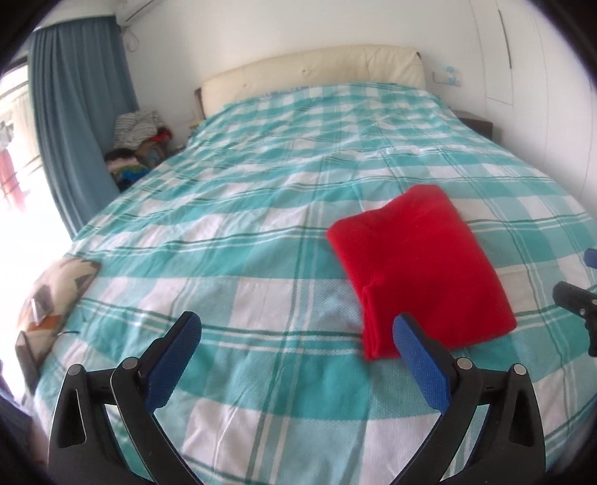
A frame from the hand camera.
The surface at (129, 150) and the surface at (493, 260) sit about 235.1 cm from each other.
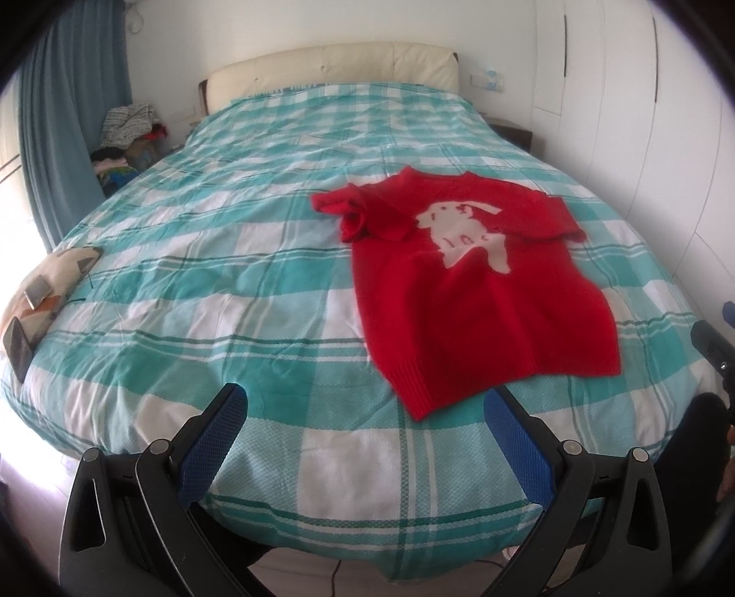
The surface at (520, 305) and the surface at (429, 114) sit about 132.3 cm from each other.
